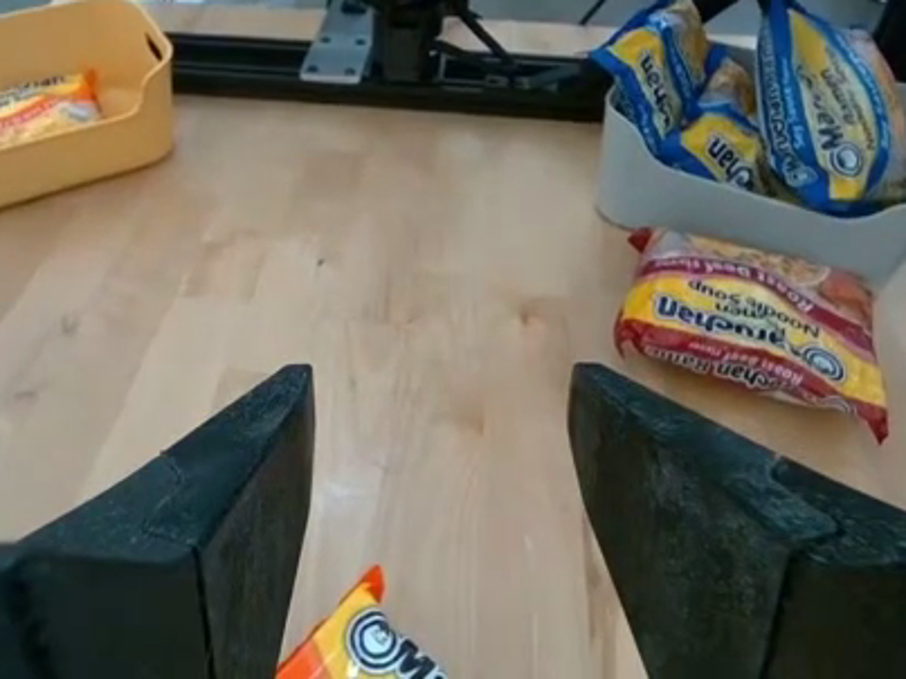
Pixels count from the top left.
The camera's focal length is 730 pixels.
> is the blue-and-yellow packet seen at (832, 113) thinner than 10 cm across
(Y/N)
Y
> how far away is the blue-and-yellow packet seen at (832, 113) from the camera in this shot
40.1 cm
